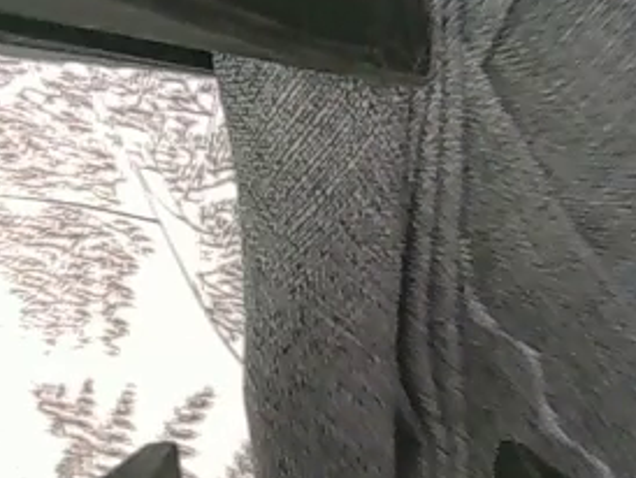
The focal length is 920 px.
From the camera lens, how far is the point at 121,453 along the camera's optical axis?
0.207 meters

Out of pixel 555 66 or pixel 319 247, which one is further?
pixel 319 247

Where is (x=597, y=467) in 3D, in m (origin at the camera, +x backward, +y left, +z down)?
(-0.154, -0.049, 0.040)

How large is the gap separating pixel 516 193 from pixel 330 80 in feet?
0.131

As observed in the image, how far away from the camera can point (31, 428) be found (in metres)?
0.220

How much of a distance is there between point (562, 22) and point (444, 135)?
27 millimetres

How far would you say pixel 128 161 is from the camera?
7.79 inches

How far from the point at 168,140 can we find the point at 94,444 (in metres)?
0.074

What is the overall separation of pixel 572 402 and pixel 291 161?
0.068 m

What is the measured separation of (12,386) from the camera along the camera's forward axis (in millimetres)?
222

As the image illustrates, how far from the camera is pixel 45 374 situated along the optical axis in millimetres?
216

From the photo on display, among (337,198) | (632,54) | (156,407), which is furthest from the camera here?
(156,407)

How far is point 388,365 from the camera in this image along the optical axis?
6.69 inches

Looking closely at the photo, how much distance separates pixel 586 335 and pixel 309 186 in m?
0.057

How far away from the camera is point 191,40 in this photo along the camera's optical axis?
0.121m

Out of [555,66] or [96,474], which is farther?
[96,474]

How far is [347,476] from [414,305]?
38 mm

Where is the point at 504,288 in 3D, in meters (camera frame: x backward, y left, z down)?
(-0.159, -0.033, 0.009)

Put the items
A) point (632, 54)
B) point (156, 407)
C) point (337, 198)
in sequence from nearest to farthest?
point (632, 54)
point (337, 198)
point (156, 407)

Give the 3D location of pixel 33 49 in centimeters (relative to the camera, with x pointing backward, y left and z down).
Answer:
(-13.9, 4.2, -2.8)

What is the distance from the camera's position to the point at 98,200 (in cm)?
20.3

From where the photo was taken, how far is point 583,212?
0.152m
